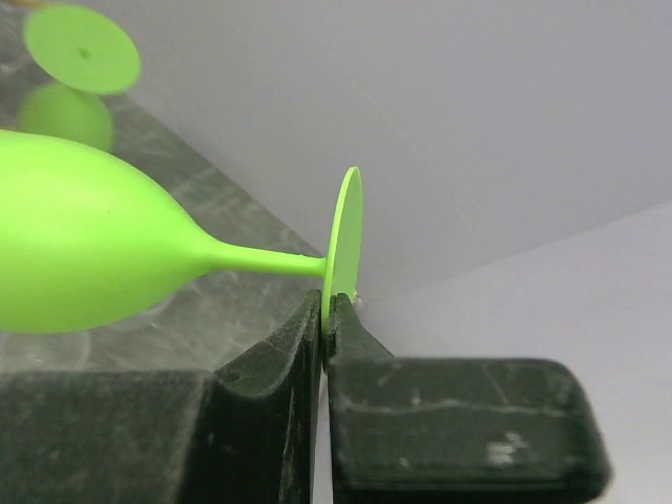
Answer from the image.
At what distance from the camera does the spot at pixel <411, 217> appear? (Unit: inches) The camera is 24.4 inches from the spot at pixel <411, 217>.
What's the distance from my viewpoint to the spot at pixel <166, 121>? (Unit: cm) Approximately 64.7 centimetres.
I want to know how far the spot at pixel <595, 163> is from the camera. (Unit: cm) 46.2 centimetres.
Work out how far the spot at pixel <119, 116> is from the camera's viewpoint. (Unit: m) Depth: 0.605 metres.
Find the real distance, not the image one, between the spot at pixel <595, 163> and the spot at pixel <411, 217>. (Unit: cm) That's roughly 24.8 centimetres.
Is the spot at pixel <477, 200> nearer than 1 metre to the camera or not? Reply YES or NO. YES
